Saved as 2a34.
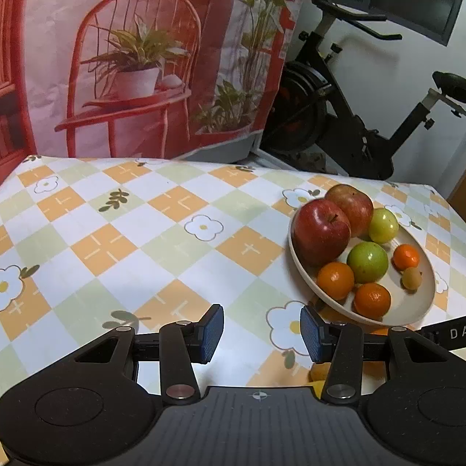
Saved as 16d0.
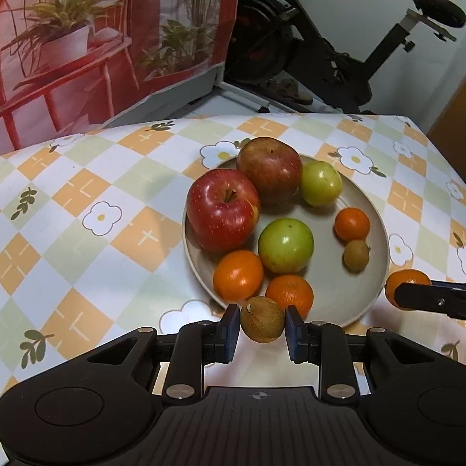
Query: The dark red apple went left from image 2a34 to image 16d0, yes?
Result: yes
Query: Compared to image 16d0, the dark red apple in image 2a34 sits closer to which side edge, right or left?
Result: right
